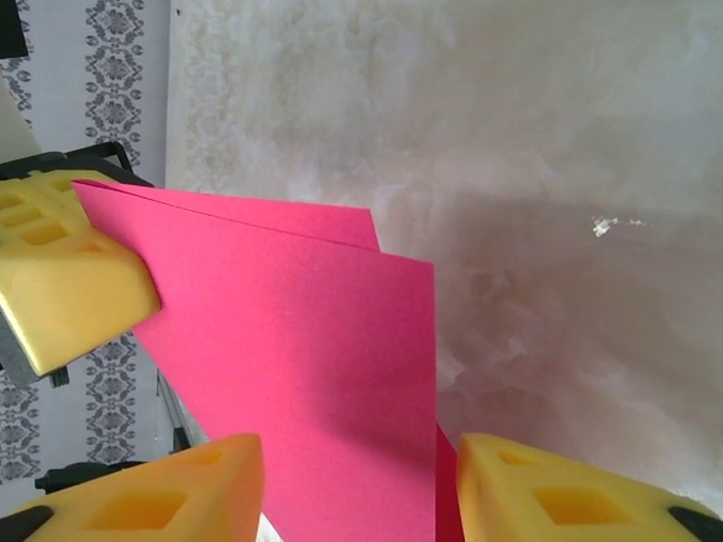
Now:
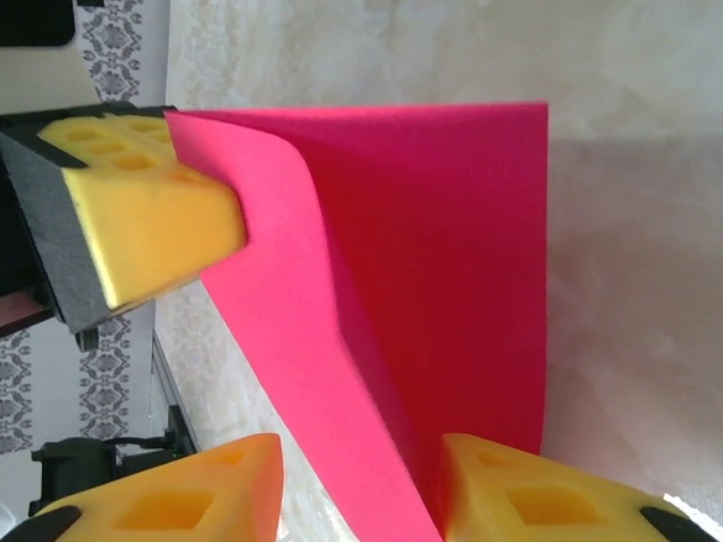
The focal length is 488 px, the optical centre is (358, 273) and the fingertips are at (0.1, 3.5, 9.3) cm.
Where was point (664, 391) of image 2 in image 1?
[620, 415]
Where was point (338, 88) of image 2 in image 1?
[324, 119]
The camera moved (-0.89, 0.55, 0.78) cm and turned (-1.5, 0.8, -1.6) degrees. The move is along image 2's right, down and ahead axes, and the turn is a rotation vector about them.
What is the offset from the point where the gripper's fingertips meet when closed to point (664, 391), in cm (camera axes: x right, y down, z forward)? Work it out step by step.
In image 1: (620, 415)
Lens distortion: small
With the camera's turn undone = (620, 415) rotated by (1.5, -0.8, 1.6) degrees = (606, 407)
Parallax in x = 606 - 664 = -58 px
Pixels from centre = 606 - 358 = 248 px
Depth = (focal length * move right - pixels from centre * move ahead) / parallax = (488 * (-0.89) - 248 * 0.78) / (-58) = (-434.32 - 193.44) / (-58) = -627.76 / (-58) = 10.8 cm
Right of the camera ~ 6.9 cm
Down from the camera ~ 2.7 cm
From the fingertips = (right, down, depth) - fingertips = (6.9, 2.7, 10.8) - (0.1, 3.5, 9.3) = (6.8, -0.8, 1.5) cm
If I closed now, would that point be between the fingertips? no
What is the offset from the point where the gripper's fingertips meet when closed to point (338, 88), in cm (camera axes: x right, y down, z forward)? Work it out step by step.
In image 1: (324, 119)
Lens distortion: small
With the camera's turn undone = (324, 119) rotated by (1.5, -0.8, 1.6) degrees = (321, 104)
Parallax in x = 321 - 338 = -17 px
Pixels from centre = 321 - 358 = -37 px
Depth = (focal length * move right - pixels from centre * move ahead) / parallax = (488 * (-0.89) - (-37) * 0.78) / (-17) = (-434.32 - (-28.86)) / (-17) = -405.46 / (-17) = 23.9 cm
Right of the camera = (x - centre x) * depth / focal length = (338 - 358) * 23.9 / 488 = -1.0 cm
Down from the camera = (y - centre y) * depth / focal length = (88 - 273) * 23.9 / 488 = -9.1 cm
From the fingertips = (right, down, depth) - fingertips = (-1.0, -9.1, 23.9) - (0.1, 3.5, 9.3) = (-1.1, -12.6, 14.6) cm
If I closed now, would that point be between the fingertips? no
